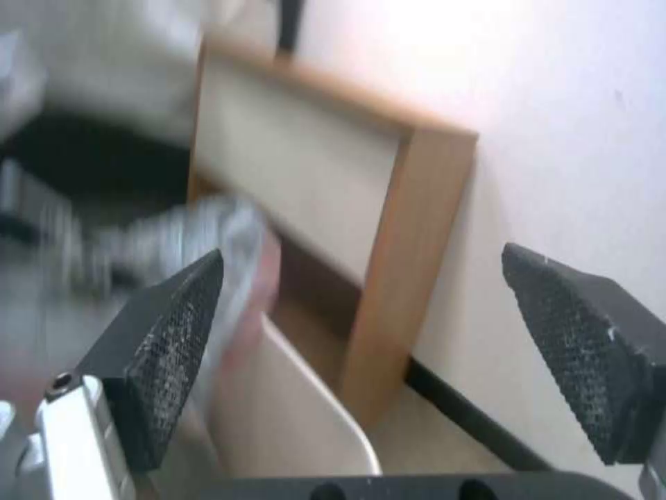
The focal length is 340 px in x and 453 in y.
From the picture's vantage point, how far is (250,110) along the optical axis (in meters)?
0.505

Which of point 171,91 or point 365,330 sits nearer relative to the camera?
point 365,330

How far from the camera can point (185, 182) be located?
68.2 cm

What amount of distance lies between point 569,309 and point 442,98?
0.625m

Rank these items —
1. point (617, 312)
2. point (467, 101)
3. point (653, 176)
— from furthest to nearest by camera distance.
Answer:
1. point (467, 101)
2. point (653, 176)
3. point (617, 312)

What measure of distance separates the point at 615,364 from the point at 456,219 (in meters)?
0.629

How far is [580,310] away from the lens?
8.8 cm

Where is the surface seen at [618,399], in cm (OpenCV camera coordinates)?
(6.6, 2.6, 7.6)

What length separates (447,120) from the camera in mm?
653

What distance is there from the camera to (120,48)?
0.496 meters

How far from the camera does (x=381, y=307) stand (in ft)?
1.562

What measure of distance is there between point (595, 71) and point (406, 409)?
1.862 feet

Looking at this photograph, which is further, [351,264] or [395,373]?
[395,373]

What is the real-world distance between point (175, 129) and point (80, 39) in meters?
0.199

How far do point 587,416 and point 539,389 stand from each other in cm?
66.4

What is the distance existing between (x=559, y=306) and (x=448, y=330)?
2.172 feet

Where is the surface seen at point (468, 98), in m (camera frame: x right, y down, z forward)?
(0.253, -0.212, 0.626)

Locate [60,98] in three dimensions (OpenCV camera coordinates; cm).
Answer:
(-37.6, -15.4, 45.5)

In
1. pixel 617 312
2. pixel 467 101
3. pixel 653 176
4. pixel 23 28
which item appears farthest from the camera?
pixel 467 101

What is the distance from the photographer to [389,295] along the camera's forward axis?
490 mm

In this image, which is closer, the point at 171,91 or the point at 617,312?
the point at 617,312

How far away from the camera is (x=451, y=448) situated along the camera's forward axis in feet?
2.187

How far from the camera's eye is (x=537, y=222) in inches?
23.46
